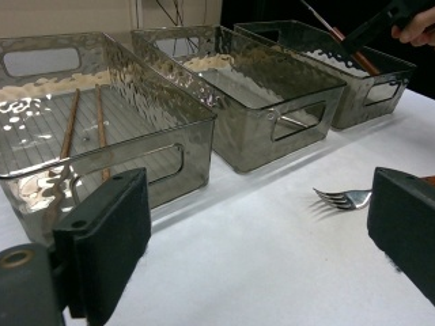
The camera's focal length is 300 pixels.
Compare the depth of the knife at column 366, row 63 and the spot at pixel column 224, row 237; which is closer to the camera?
the spot at pixel column 224, row 237
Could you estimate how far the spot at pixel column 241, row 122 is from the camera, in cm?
27.2 cm
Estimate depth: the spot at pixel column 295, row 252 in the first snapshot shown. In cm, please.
23.4 cm
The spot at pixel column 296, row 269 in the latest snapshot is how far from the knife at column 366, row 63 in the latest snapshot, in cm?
34.2 cm
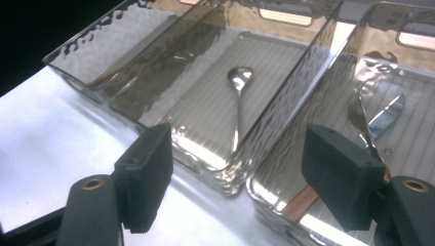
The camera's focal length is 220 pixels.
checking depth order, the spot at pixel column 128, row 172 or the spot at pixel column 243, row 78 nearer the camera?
the spot at pixel column 128, row 172
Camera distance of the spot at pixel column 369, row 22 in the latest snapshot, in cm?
26.5 cm
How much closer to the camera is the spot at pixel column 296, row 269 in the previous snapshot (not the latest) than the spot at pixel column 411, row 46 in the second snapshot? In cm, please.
4.0 cm
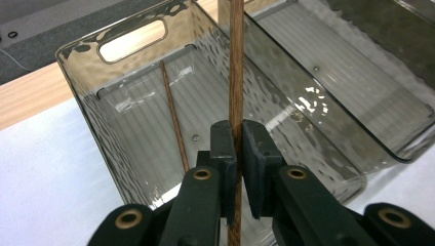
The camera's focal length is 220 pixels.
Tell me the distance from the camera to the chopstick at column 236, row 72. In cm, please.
8.6 cm
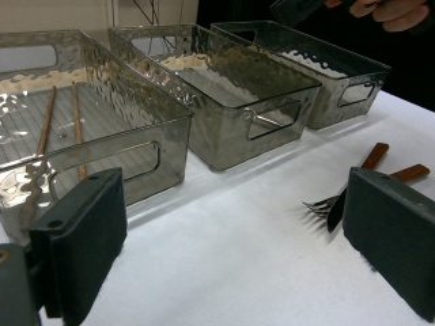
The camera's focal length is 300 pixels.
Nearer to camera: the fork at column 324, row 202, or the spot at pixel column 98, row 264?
the spot at pixel column 98, row 264
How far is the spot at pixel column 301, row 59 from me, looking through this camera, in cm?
55.6 cm
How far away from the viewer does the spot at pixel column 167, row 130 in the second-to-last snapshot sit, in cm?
25.9 cm
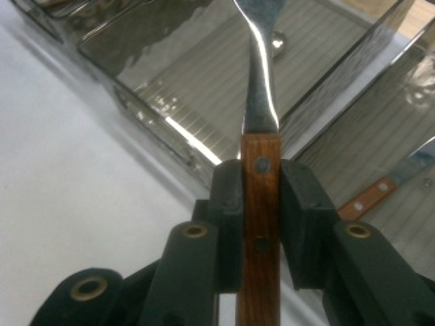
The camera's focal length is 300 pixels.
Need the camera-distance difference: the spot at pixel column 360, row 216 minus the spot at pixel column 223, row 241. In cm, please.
15.2 cm
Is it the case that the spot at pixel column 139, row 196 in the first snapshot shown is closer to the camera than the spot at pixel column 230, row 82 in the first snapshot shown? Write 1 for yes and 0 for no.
1
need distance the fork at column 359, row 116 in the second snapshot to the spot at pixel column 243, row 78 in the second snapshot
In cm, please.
15.4 cm
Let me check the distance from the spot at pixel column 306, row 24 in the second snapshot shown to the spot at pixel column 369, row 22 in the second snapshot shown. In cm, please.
7.9 cm
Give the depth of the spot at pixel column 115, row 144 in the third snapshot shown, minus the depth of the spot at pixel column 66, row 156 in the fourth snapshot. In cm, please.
4.0 cm
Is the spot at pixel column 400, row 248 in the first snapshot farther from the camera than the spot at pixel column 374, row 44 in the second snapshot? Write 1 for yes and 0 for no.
0
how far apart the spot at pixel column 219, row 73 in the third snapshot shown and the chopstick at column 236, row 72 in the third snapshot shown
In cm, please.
21.1 cm
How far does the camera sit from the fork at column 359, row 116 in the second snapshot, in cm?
25.3 cm
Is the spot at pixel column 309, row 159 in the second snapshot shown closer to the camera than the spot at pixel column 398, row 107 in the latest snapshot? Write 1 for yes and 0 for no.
1
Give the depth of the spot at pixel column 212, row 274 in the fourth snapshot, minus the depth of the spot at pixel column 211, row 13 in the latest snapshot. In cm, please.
-9.6 cm
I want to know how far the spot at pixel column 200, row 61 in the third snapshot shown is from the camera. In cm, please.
30.2 cm
